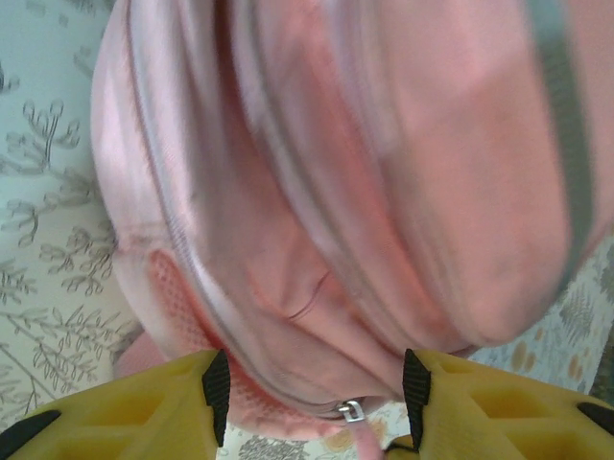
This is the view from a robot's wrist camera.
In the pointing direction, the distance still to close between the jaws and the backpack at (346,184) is 5.0 centimeters.
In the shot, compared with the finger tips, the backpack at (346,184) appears higher.
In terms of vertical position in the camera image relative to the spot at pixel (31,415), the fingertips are further up.
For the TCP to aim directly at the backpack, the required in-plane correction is 1.0 centimeters right and 3.1 centimeters up.
